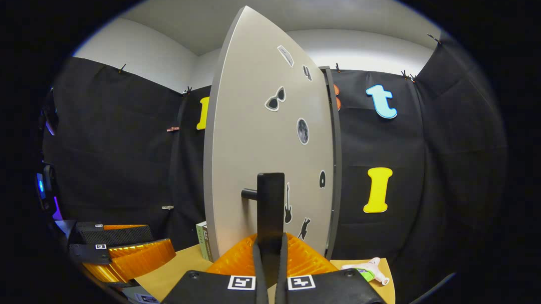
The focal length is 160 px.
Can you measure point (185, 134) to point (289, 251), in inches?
51.1 inches.
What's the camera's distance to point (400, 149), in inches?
25.7 inches.
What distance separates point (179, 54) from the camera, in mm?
1452 millimetres.
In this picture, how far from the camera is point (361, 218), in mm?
691 millimetres.
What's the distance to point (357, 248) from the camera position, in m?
0.664 metres.
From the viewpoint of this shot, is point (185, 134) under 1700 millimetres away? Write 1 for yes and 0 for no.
1
